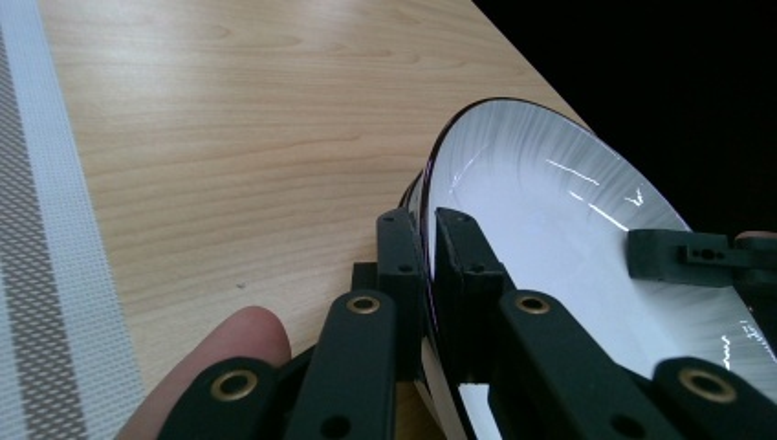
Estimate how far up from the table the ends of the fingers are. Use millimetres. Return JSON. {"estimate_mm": 67}
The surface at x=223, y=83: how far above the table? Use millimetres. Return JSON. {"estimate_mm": 0}
